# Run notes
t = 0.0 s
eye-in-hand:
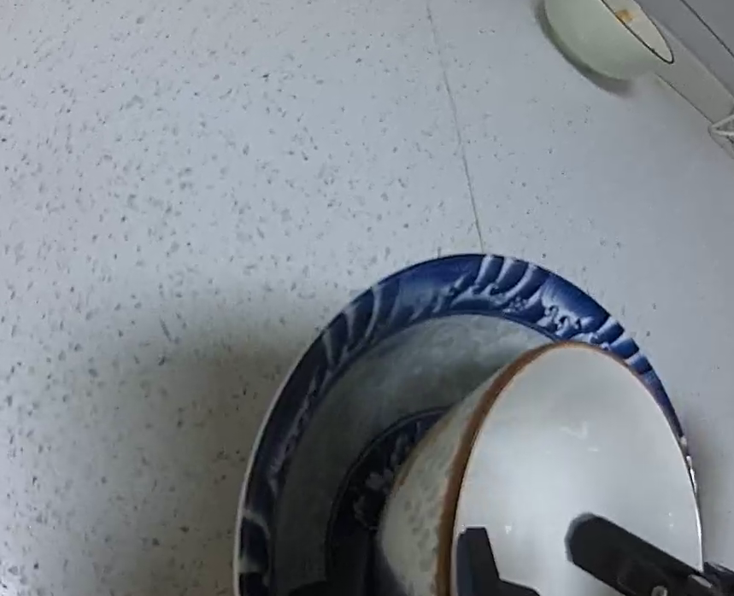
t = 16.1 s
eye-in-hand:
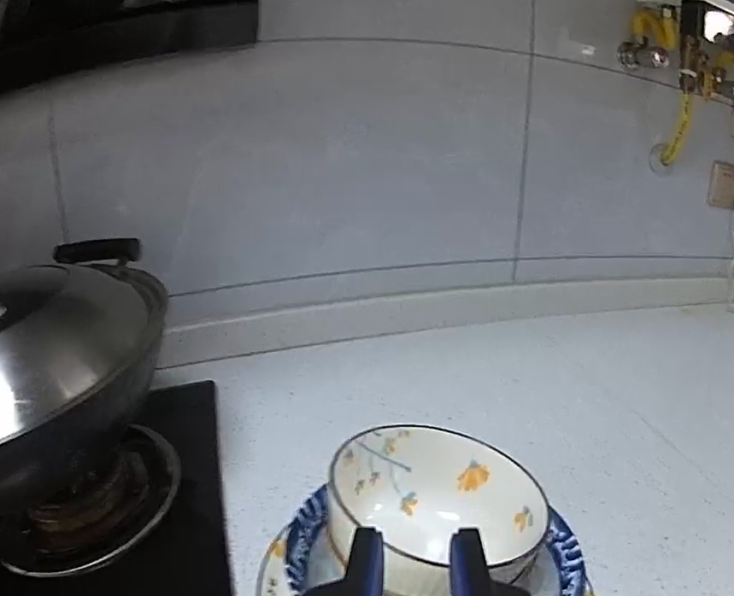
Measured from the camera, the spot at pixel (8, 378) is 26.6 cm away.
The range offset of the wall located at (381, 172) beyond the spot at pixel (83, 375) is 32.9 cm.
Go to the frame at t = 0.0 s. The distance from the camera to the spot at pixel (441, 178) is 22.0 cm.
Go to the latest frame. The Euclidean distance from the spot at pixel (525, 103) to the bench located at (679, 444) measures 45.7 cm.
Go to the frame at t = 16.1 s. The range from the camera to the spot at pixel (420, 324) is 69.8 cm.
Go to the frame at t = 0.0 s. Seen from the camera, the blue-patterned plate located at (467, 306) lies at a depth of 14.6 cm.
